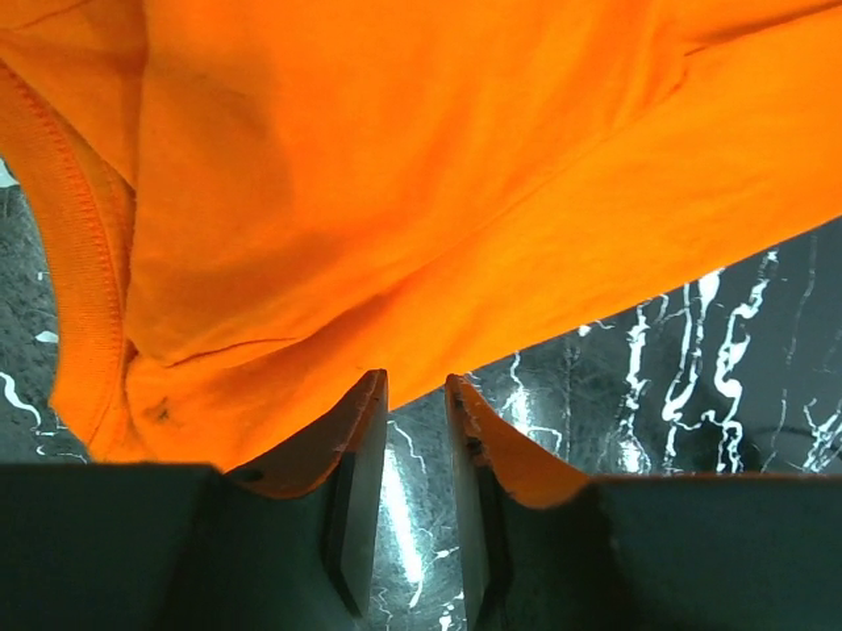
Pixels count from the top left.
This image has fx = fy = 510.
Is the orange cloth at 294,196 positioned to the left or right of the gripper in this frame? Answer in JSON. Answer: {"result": "left"}
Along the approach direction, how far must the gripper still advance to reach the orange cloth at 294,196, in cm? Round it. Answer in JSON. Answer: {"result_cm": 5}
